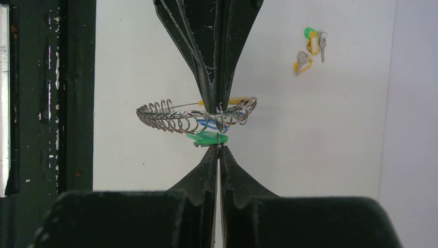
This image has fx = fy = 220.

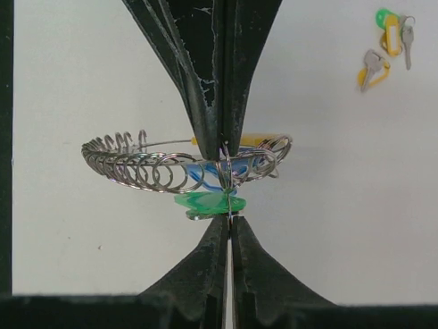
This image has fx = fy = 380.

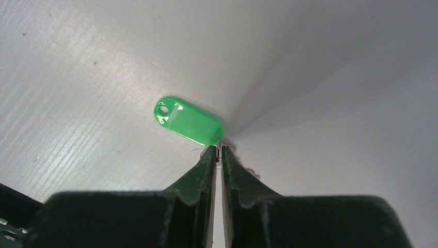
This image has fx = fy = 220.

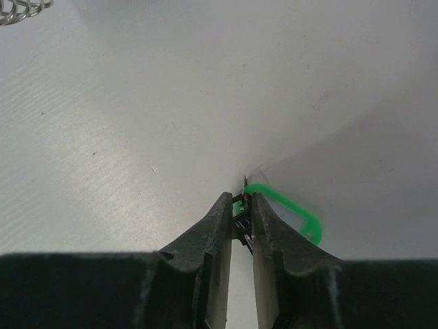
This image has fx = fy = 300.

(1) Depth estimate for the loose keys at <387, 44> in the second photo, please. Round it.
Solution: 46 cm
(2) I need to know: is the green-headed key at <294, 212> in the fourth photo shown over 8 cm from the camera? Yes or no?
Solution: yes
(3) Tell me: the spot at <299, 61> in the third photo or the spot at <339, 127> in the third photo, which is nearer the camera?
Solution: the spot at <299, 61> in the third photo
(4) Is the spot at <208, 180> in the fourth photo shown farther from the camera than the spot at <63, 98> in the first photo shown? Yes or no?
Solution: no
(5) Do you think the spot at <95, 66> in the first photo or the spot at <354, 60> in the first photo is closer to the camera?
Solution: the spot at <95, 66> in the first photo
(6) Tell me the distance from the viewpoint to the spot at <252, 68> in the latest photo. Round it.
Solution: 15 cm
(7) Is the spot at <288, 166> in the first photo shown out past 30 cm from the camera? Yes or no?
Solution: yes
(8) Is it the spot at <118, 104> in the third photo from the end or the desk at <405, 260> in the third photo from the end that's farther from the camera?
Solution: the desk at <405, 260> in the third photo from the end
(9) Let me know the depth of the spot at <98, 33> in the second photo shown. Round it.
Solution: 34 cm
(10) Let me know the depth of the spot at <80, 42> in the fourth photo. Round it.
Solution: 17 cm
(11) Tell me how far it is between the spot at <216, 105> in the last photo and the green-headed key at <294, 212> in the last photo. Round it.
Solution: 7 cm
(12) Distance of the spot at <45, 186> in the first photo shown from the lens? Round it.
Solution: 29 cm
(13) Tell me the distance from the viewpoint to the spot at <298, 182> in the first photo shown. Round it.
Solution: 48 cm
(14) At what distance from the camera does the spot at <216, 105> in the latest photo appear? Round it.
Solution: 16 cm
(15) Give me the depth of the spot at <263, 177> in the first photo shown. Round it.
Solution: 44 cm
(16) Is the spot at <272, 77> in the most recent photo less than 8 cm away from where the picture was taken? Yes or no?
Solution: no
